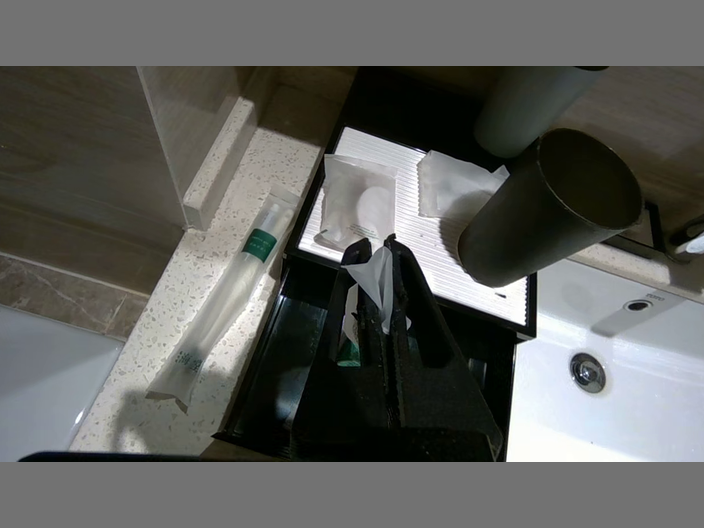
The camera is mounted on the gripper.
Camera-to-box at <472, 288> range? 31.5 centimeters
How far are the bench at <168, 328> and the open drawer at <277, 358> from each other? 9.6 centimeters
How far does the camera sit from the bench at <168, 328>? 30.9 centimeters
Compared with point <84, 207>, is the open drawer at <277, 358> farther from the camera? No
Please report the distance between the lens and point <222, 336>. 31.1 centimeters
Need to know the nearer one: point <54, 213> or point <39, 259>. Point <54, 213>
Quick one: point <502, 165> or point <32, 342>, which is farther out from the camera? Point <32, 342>
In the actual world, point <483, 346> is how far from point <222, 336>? 23.2 centimeters
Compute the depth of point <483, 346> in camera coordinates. 34.1 centimeters
